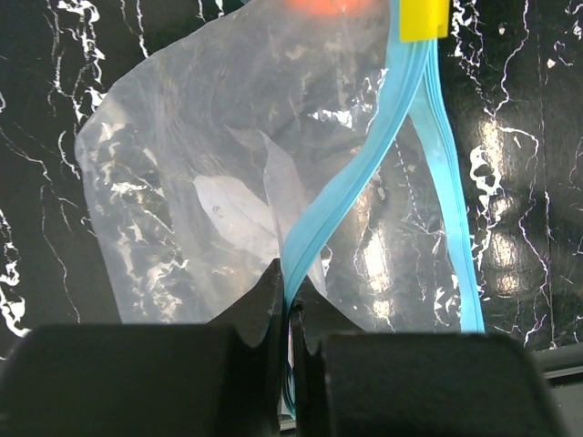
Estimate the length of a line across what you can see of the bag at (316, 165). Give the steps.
Physical size ~ 31.7 cm
Endpoints: (81, 165), (457, 165)
Apparent size = 457 - 81 = 376 px
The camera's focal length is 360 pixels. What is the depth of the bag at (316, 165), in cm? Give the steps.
Depth = focal length * physical size / apparent size = 360 * 31.7 / 376 = 30.4 cm
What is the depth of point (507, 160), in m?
0.299
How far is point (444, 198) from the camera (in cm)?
30.5
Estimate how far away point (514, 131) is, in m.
0.294
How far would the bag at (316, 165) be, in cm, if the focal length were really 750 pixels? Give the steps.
Depth = focal length * physical size / apparent size = 750 * 31.7 / 376 = 63.2 cm
